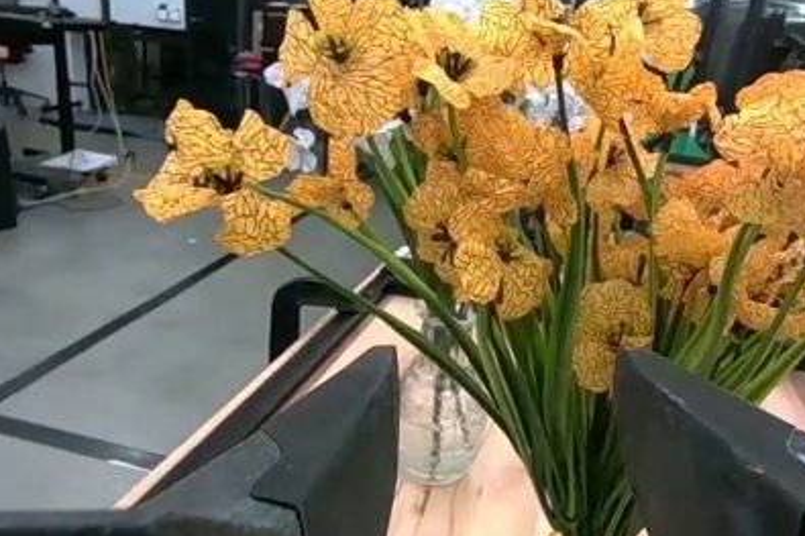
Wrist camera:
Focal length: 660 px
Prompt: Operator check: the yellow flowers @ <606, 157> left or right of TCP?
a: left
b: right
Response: b

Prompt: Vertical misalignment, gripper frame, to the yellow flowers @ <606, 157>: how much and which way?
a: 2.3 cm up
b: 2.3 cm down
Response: a

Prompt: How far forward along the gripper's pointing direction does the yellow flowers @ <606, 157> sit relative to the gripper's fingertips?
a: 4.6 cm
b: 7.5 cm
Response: b

